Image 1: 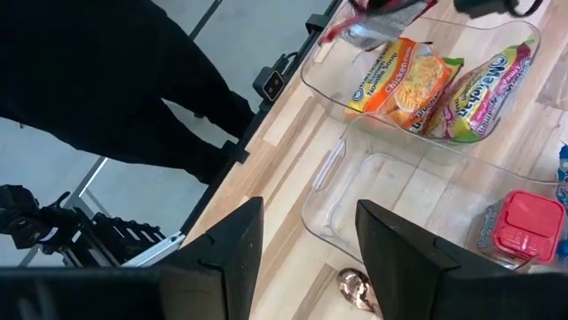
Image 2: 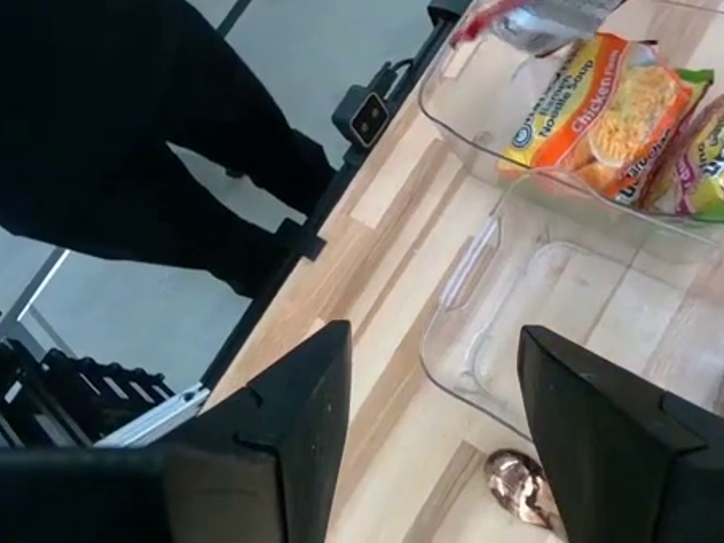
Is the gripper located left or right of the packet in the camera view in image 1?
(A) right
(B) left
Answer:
(B)
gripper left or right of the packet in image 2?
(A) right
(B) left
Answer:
(B)
